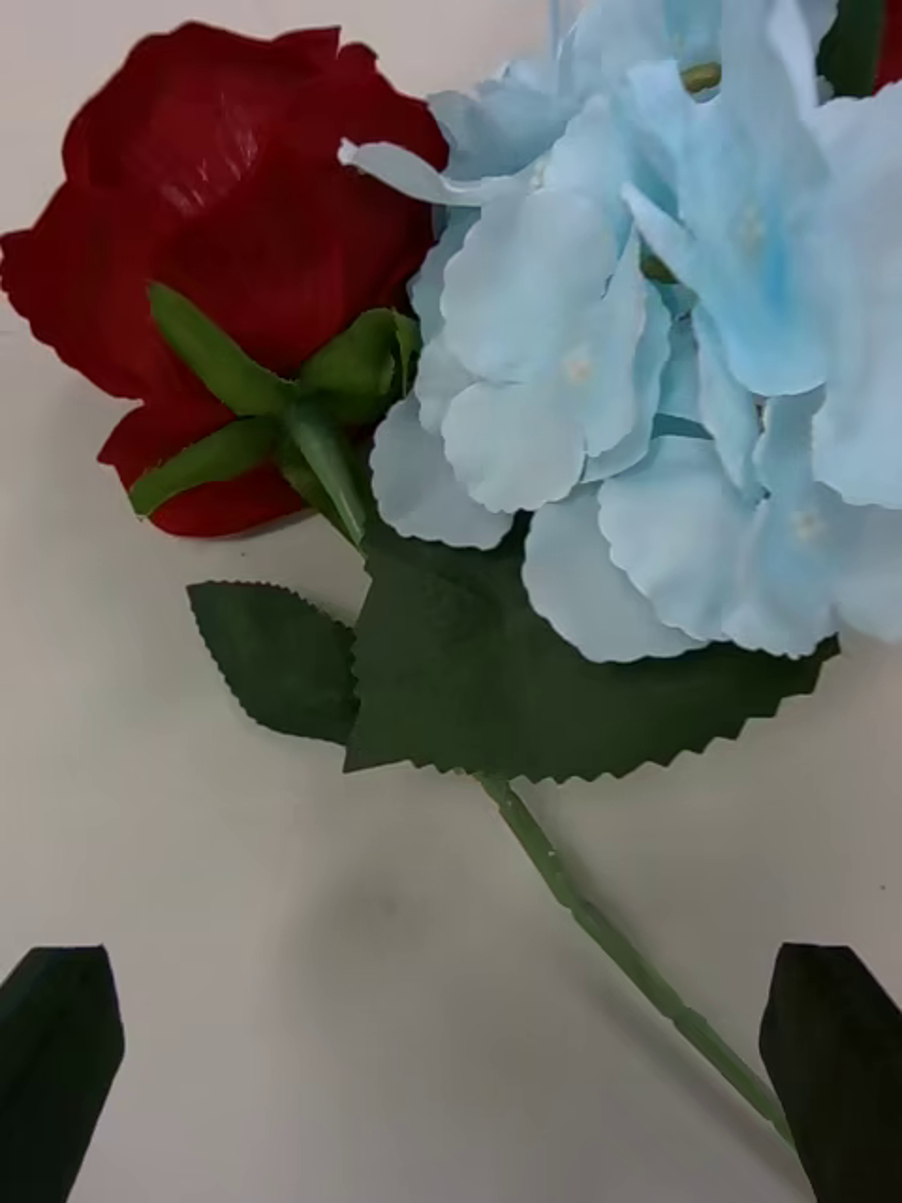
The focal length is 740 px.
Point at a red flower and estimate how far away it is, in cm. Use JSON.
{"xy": [228, 243], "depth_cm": 12.5}
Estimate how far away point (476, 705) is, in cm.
13.7
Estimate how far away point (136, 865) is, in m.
0.162
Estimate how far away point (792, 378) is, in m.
0.099
